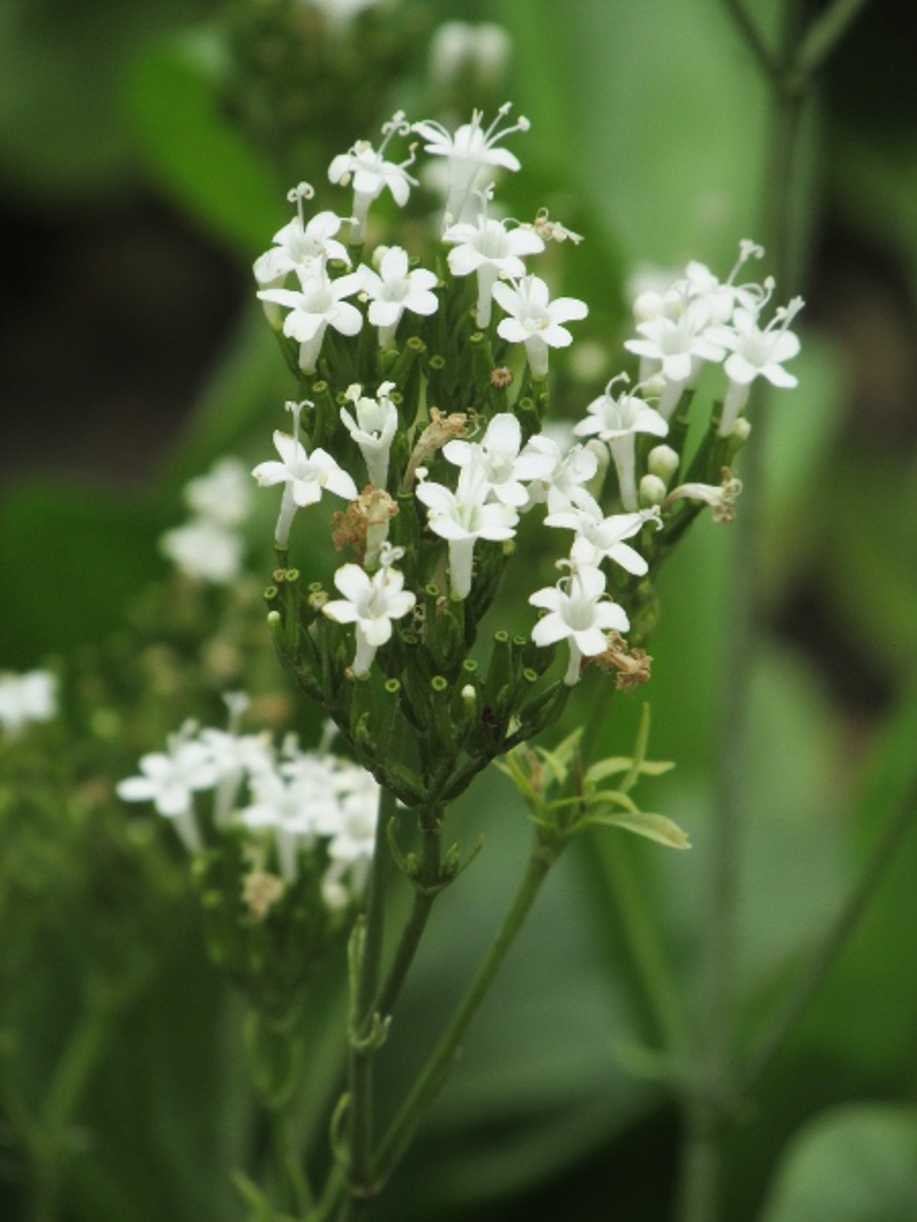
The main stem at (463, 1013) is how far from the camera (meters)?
0.216 meters
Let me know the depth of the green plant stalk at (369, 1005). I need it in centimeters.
21.6 centimeters
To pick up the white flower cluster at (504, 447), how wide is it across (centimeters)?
4.4 centimeters
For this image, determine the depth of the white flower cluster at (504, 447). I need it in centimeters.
20.3 centimeters
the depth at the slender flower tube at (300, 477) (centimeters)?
20.6 centimeters
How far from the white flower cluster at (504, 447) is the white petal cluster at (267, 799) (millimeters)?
47 millimeters
